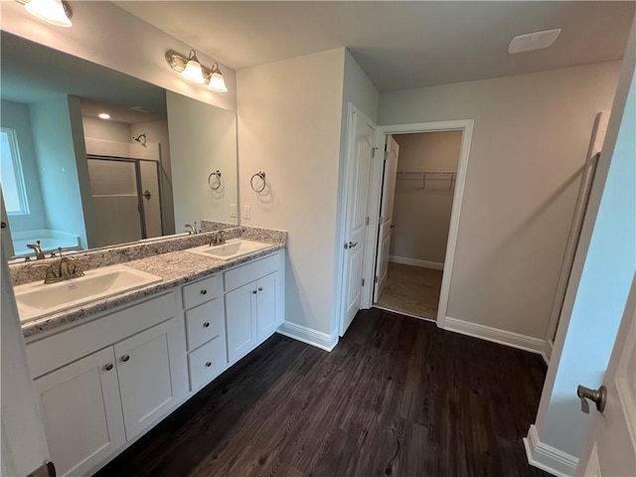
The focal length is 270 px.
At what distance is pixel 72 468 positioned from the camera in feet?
3.94

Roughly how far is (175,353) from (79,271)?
705 mm

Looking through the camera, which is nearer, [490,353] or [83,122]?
[83,122]

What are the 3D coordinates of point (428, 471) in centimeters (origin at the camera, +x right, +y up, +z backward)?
(59, -124, -145)

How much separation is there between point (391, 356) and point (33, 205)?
2645mm

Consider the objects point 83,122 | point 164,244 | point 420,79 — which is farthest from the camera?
point 420,79

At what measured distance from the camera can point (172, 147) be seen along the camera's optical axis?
6.97 feet

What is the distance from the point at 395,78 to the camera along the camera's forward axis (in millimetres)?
2432

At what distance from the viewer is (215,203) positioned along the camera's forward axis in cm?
251

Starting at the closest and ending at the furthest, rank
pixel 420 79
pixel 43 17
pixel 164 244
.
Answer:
pixel 43 17 < pixel 164 244 < pixel 420 79

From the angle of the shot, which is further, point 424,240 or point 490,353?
point 424,240

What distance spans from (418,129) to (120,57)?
8.01 feet

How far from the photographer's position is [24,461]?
0.44 meters

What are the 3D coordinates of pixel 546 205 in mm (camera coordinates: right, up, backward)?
(1955, 285, -2322)

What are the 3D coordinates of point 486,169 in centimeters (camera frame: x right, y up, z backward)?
(154, 63, -248)

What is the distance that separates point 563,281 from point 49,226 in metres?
3.68

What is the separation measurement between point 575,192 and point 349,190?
1.85 m

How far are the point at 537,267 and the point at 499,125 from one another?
1.31 m

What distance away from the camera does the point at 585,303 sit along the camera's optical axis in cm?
127

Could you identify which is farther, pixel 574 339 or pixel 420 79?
pixel 420 79

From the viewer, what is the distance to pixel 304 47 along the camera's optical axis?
196 centimetres

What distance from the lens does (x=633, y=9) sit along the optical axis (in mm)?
1410

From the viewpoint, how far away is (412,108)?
2.68 metres
